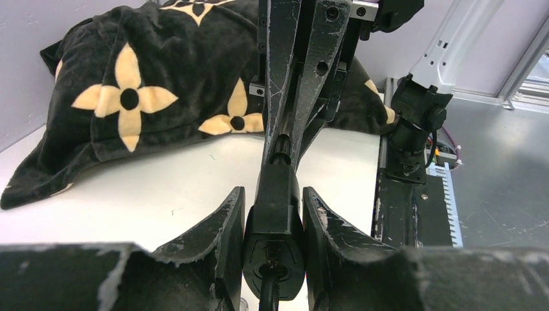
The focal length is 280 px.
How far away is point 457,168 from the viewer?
53.7cm

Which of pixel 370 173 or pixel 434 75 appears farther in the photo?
pixel 370 173

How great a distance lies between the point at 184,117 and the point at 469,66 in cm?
71.0

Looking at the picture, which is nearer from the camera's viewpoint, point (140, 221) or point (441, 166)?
point (140, 221)

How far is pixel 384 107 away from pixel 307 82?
471mm

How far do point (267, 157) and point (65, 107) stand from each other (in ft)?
1.43

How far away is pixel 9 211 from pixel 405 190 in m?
0.65

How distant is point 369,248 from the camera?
7.2 centimetres

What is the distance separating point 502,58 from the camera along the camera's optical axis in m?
0.68

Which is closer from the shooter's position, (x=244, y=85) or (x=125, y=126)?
(x=125, y=126)

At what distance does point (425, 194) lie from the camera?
0.48 meters

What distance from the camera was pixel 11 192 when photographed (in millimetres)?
452

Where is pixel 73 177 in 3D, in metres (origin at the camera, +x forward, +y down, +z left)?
(0.462, 0.035, 0.343)

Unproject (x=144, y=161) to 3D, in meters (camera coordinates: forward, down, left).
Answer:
(0.530, 0.009, 0.256)

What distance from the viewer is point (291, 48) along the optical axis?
0.594ft

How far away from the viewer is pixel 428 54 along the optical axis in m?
0.45

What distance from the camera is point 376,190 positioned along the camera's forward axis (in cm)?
49.9

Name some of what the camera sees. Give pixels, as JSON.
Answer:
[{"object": "black lock", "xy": [273, 241]}]
